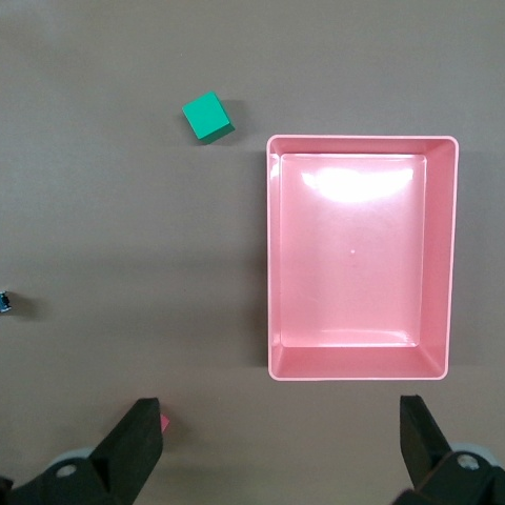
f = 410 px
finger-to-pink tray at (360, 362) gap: 442mm
